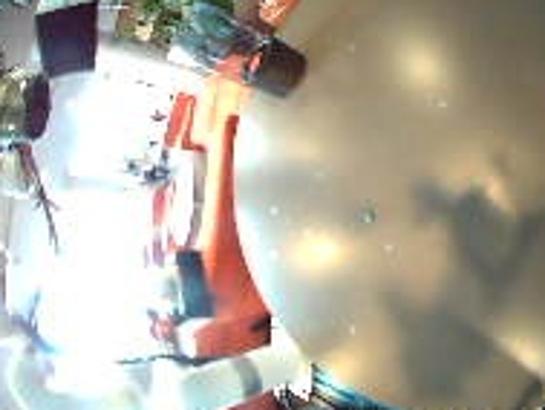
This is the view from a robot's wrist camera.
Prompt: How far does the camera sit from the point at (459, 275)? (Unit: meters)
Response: approximately 0.17 metres

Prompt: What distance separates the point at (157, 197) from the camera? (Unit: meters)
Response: approximately 3.86 metres

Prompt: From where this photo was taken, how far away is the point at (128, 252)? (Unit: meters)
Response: approximately 4.53 metres

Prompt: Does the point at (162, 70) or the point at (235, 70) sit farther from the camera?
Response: the point at (162, 70)

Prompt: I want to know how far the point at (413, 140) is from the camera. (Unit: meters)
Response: approximately 0.22 metres

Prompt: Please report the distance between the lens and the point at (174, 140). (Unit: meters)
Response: approximately 3.32 metres

